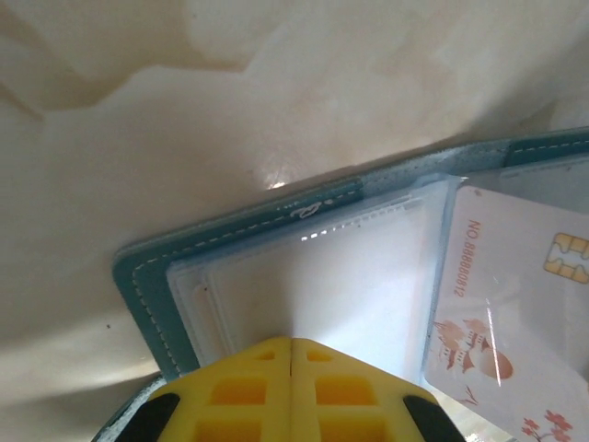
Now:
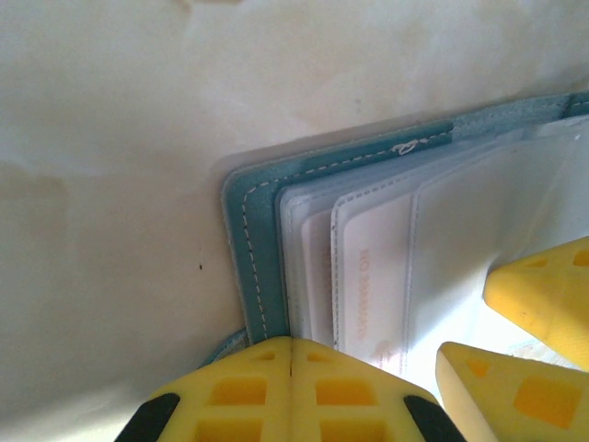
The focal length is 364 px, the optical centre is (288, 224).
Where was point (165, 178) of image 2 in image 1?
[53, 260]
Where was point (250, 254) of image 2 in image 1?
[151, 318]
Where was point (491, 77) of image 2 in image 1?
[413, 128]
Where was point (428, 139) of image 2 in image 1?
[334, 200]
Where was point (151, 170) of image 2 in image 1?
[38, 255]
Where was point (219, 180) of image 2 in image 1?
[110, 255]
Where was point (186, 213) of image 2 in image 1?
[82, 285]
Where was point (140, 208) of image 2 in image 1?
[34, 286]
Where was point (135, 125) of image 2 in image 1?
[12, 221]
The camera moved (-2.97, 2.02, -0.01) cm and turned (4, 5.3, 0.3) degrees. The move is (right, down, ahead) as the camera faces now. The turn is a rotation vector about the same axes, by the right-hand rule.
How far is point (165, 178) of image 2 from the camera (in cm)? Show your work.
Match in image 1: (53, 260)
Lens distortion: small
Without the rotation = (53, 260) rotated by (-4, -5.3, -0.3) degrees = (0, 291)
Parallax in x = 0 - 165 = -165 px
Pixels from centre = 0 - 288 = -288 px
Depth = (focal length · move right - pixels from centre · move ahead) / parallax = (364 · (-2.97) - (-288) · (-0.01)) / (-165) = (-1081.08 - 2.88) / (-165) = -1083.96 / (-165) = 6.6 cm
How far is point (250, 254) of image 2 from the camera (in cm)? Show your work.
Match in image 1: (151, 318)
Lens distortion: small
Without the rotation = (151, 318) rotated by (-4, -5.3, -0.3) degrees = (108, 351)
Parallax in x = 108 - 250 = -142 px
Pixels from centre = 108 - 288 = -180 px
Depth = (focal length · move right - pixels from centre · move ahead) / parallax = (364 · (-2.97) - (-180) · (-0.01)) / (-142) = (-1081.08 - 1.8) / (-142) = -1082.88 / (-142) = 7.6 cm
